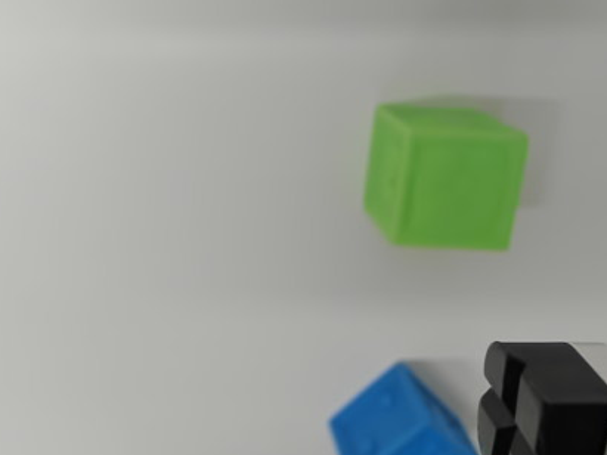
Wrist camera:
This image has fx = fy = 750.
Not the length, the width: how wide is the large green cube at (448, 166) (cm)?
To grasp the large green cube at (448, 166), the gripper must open about 7.1 cm.
How far is the large green cube at (448, 166) located from the smaller-looking blue cube at (408, 454) (cm)?
The smaller-looking blue cube at (408, 454) lies at a distance from the large green cube at (448, 166) of about 14.5 cm.
